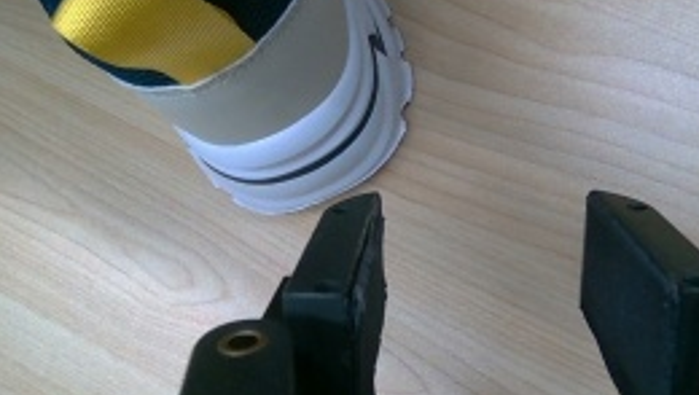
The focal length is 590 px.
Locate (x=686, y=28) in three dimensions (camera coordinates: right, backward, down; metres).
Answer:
(0.112, -0.180, -0.057)

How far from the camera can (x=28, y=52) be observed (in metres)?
0.250

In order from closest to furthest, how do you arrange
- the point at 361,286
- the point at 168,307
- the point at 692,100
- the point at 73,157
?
the point at 361,286 → the point at 692,100 → the point at 168,307 → the point at 73,157

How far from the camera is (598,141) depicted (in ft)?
0.599

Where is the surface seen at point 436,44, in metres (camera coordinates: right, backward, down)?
(0.031, -0.204, -0.054)

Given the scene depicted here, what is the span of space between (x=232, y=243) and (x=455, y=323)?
3.25 inches

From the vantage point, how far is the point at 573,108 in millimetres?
187

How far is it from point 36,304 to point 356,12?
0.158m

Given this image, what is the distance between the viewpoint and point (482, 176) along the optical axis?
0.629 feet

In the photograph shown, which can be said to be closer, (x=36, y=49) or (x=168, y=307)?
(x=168, y=307)

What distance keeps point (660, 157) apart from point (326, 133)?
106 millimetres

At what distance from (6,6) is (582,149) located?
23.3cm

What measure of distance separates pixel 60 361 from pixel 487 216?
159 millimetres

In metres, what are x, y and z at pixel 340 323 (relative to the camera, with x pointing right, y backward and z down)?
(-0.001, -0.074, 0.016)

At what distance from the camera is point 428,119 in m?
0.200

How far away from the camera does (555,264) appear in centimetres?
18.1

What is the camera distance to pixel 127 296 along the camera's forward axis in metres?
0.220

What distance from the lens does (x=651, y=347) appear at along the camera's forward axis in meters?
0.071

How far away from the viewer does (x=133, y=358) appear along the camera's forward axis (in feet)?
0.707

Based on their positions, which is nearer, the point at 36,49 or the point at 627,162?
the point at 627,162

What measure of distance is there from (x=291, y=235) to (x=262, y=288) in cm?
2.1

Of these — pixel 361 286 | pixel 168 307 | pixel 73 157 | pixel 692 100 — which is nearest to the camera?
pixel 361 286

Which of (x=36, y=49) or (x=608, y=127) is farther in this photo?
(x=36, y=49)
